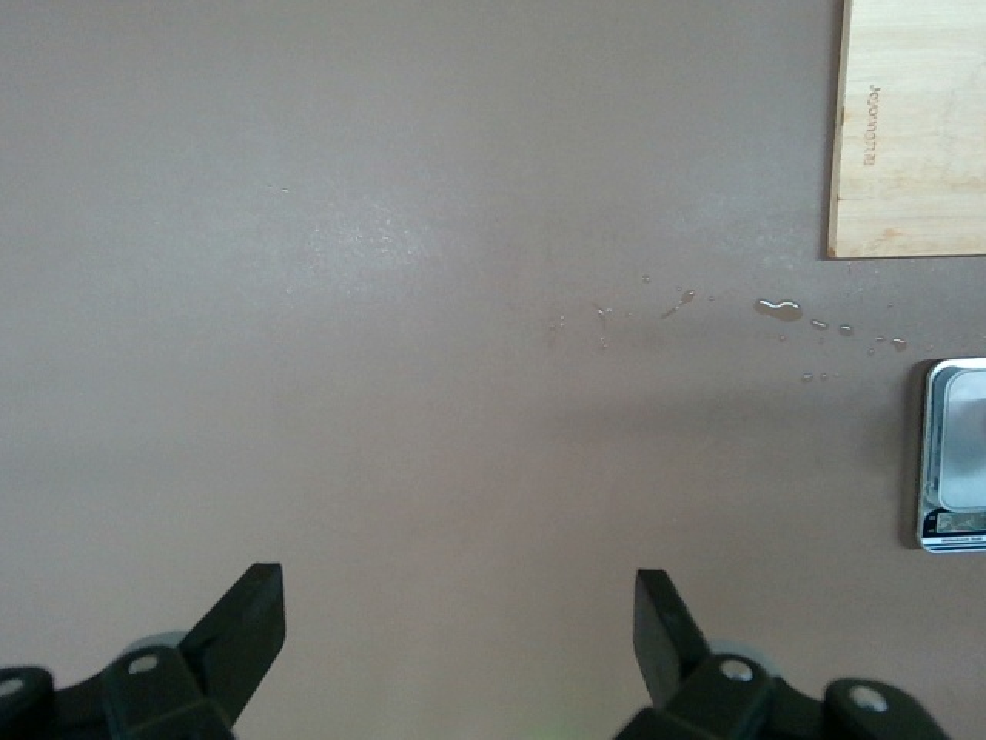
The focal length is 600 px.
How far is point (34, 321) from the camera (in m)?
0.589
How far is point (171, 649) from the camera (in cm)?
11.5
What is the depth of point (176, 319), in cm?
59.1
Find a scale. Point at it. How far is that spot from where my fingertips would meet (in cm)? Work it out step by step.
Where the fingertips would meet: pixel (460, 602), depth ≈ 16.4 cm
Scale: pixel (952, 450), depth ≈ 57.9 cm
Ahead = object depth - fingertip depth = 57.9 - 16.4 = 41.5 cm
Right of the fingertips ≈ 45.5 cm
Down from the fingertips ≈ 1.0 cm
Straight-line distance = √(ahead² + right² + down²) = √(41.5² + 45.5² + 1.0²) = 61.6 cm
